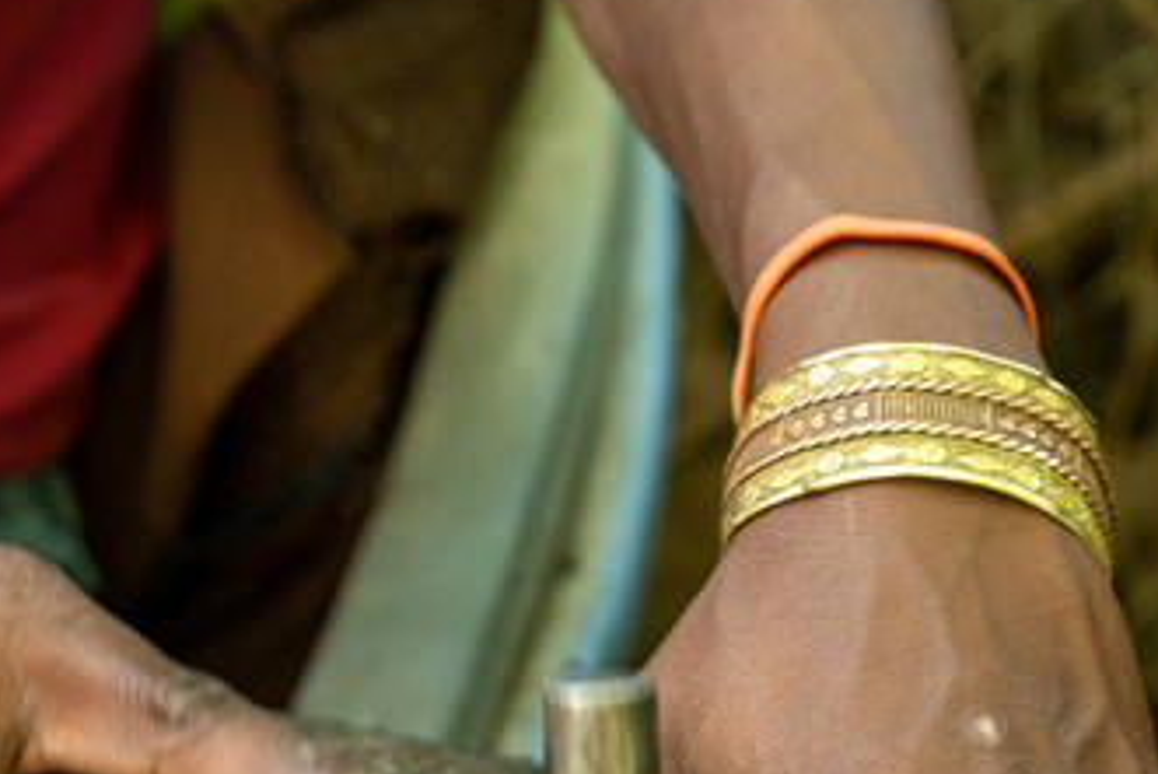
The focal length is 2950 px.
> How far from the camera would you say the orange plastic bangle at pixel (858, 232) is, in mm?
~575 millimetres
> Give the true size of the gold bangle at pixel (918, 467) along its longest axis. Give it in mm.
~65 millimetres
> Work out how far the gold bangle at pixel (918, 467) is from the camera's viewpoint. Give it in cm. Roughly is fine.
~54 centimetres
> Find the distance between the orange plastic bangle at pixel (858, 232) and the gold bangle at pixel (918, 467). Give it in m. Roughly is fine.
~0.06 metres
